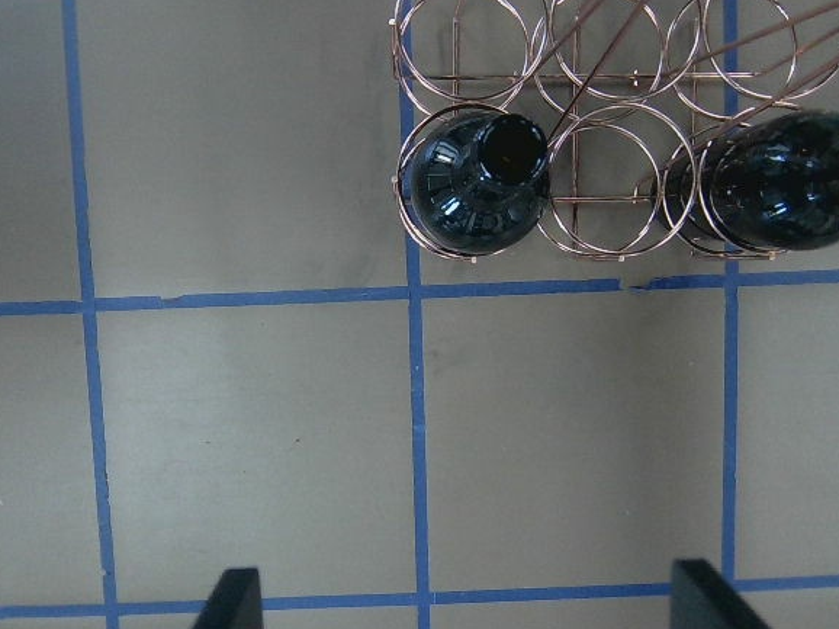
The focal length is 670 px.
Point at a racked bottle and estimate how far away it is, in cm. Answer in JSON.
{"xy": [481, 179], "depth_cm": 24.8}
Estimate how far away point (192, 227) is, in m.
0.497
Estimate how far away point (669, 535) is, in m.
0.520
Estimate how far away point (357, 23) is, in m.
0.483
